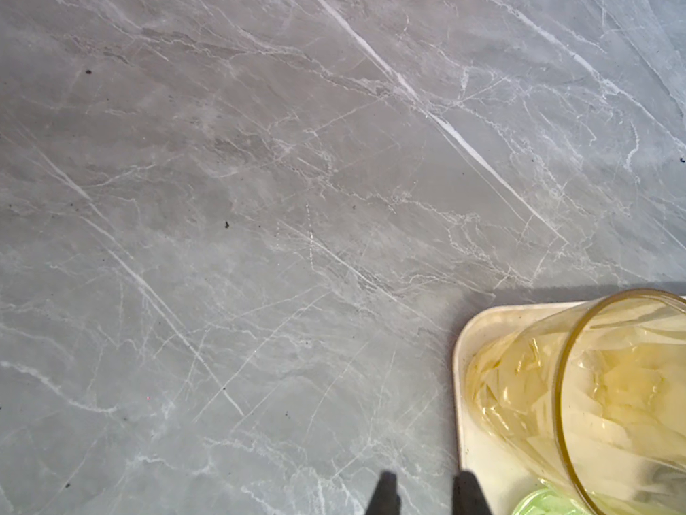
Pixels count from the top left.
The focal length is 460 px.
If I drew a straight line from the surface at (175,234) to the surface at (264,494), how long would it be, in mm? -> Estimated: 151 mm.
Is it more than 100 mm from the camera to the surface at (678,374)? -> Yes.
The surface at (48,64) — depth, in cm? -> It's about 32.0 cm away.
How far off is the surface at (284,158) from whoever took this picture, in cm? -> The surface at (284,158) sits about 31.4 cm away.
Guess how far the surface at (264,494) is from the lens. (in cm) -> Roughly 27.4 cm.
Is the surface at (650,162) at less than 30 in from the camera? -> Yes.
